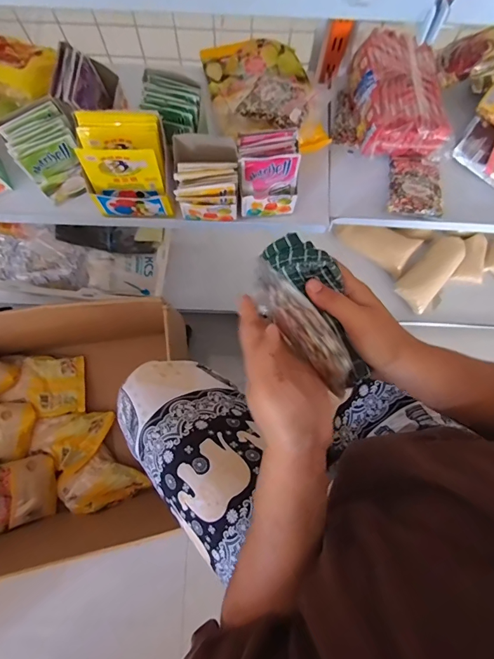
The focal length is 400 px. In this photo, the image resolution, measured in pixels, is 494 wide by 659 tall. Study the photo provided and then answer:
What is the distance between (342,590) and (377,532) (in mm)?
50

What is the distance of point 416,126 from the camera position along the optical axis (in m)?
0.573

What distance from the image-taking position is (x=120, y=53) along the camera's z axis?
27.00 inches

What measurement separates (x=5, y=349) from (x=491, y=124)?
3.434 feet

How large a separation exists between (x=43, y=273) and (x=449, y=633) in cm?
95.9

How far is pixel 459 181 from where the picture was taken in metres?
0.655

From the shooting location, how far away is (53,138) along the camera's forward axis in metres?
0.517

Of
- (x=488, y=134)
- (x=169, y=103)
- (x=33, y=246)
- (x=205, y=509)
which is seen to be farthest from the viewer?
(x=33, y=246)

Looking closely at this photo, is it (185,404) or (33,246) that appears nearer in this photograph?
(185,404)

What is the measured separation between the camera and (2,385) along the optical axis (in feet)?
2.986

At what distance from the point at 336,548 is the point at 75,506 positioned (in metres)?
0.799

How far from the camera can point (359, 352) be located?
0.346 metres

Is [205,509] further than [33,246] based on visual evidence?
No

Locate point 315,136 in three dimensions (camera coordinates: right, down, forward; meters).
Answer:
(0.102, -0.289, 0.599)

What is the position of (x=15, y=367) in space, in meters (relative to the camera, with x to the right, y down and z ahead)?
(-0.545, 0.090, 0.940)

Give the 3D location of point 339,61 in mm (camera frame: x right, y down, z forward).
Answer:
(153, -444, 662)

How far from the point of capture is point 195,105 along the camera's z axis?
541mm

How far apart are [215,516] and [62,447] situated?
625 millimetres

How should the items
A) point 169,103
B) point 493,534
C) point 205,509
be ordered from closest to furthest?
point 493,534, point 205,509, point 169,103

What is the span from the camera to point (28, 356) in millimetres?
966

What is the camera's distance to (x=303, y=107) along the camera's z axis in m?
0.581

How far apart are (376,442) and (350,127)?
487 mm

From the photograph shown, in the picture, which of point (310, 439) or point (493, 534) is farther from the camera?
point (310, 439)
